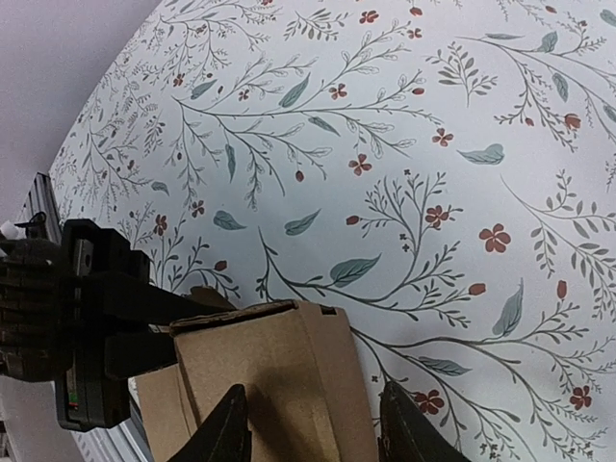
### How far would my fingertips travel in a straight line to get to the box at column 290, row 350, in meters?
0.017 m.

